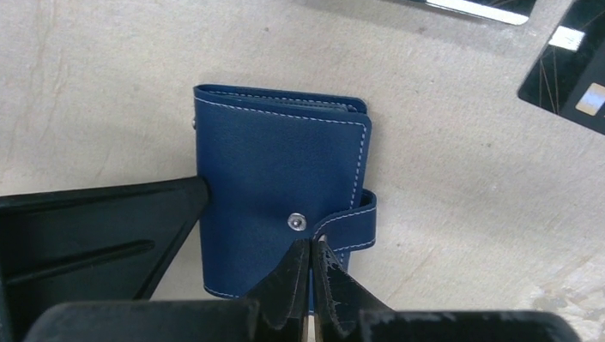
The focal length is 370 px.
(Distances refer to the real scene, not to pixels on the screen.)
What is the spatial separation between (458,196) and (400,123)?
0.044 m

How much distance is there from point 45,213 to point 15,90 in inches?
4.03

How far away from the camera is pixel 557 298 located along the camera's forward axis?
0.588ft

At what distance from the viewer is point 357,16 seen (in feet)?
0.481

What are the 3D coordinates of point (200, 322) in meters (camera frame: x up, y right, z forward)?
(-0.013, -0.009, 0.032)

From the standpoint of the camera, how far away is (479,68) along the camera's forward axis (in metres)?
0.146

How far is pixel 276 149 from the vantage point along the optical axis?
156 millimetres

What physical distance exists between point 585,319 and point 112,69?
0.859 ft

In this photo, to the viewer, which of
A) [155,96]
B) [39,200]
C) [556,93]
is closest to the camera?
[39,200]

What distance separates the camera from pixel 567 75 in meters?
0.141

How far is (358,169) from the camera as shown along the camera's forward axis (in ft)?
0.511

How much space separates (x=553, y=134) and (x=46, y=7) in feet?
0.730

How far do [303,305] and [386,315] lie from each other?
0.053m

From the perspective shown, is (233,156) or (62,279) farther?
(233,156)

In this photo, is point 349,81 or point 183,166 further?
point 183,166

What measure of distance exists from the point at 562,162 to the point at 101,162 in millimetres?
218

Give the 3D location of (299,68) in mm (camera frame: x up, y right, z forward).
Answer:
(43, -1, 158)

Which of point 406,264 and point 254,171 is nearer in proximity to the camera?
point 254,171

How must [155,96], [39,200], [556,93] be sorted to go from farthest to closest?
1. [155,96]
2. [556,93]
3. [39,200]

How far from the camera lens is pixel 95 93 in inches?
7.06

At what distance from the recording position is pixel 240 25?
6.14 inches

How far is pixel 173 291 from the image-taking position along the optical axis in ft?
0.727

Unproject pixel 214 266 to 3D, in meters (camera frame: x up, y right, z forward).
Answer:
(-0.048, -0.044, 0.187)
